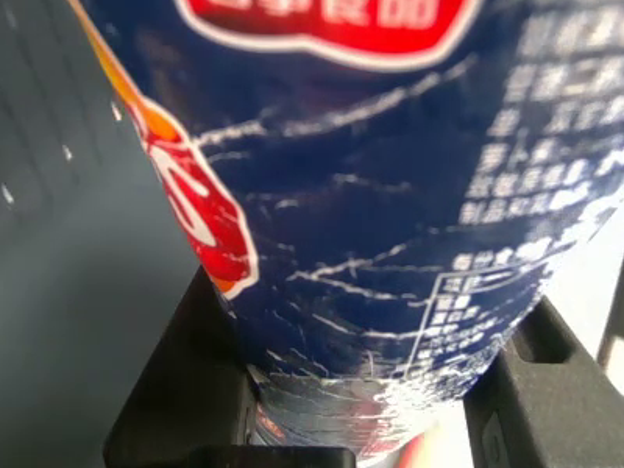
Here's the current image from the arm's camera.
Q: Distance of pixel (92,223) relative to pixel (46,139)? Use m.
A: About 0.062m
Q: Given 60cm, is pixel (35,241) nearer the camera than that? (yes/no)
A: Yes
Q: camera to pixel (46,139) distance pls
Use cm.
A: About 33.4cm
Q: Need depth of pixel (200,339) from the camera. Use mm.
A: About 89mm
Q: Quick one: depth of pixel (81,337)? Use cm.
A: About 29.0cm
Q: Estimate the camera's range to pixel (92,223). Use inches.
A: About 13.6in
